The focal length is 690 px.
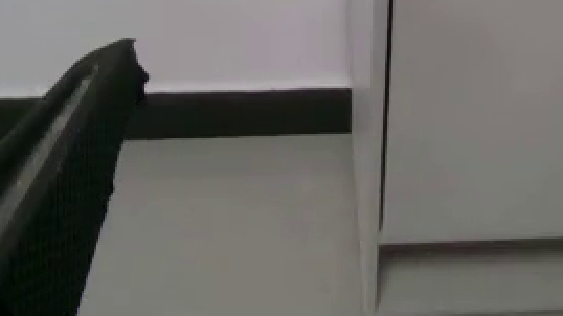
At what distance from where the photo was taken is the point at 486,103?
0.445 metres

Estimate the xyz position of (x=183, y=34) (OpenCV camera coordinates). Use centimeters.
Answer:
(-10.2, -12.9, 71.5)

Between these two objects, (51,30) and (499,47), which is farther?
(51,30)

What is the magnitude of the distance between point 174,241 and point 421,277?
254 mm

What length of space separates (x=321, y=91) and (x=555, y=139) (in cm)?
32.7

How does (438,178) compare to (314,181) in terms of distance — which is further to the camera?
(314,181)

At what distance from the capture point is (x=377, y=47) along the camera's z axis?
0.411m

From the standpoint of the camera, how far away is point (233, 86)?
0.760m

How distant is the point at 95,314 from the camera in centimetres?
68.3

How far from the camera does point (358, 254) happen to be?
70.8 centimetres

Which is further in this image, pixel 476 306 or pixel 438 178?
pixel 476 306

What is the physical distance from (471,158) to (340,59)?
28.1 centimetres

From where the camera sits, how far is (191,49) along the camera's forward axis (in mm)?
728

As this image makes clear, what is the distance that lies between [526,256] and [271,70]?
0.328m

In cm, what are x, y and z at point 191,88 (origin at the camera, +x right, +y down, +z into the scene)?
(-9.9, -7.8, 76.4)

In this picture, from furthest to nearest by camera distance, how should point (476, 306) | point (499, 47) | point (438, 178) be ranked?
point (476, 306) > point (438, 178) > point (499, 47)

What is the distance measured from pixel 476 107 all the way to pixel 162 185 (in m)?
0.420

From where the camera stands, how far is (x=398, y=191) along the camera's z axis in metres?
0.511

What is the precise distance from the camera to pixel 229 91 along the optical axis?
75.9 centimetres

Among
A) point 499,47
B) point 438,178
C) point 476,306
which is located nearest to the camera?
point 499,47

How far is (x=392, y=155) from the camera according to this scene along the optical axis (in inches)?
19.05

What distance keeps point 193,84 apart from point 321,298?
267 mm

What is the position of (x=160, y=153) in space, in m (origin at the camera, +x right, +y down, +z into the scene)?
(-0.138, -0.007, 0.801)
